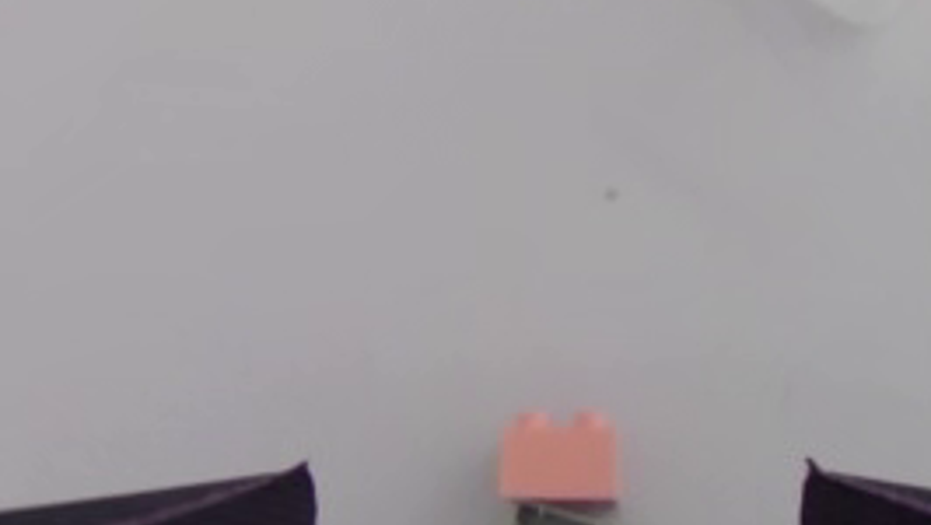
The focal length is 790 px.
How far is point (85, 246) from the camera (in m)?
0.276
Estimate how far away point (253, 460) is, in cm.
24.3
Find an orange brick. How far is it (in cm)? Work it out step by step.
Pixel: (565, 449)
Edges: (498, 460), (617, 460)
Apparent size = 617 − 498 = 119 px
Actual size ≈ 3.1 cm
Depth = focal length × actual size ÷ apparent size = 790 × 3.1 ÷ 119 = 20.6 cm
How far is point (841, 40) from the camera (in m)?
0.276
